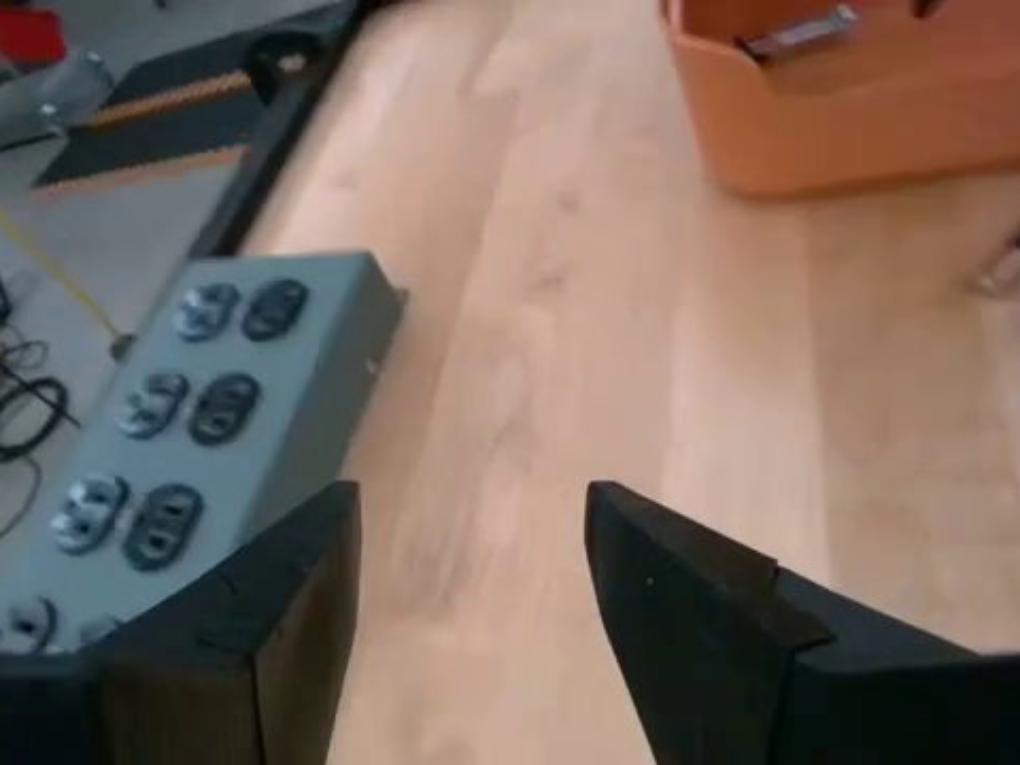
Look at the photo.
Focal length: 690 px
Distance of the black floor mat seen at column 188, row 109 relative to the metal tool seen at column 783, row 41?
296.1 centimetres.
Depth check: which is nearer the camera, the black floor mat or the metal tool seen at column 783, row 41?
The metal tool.
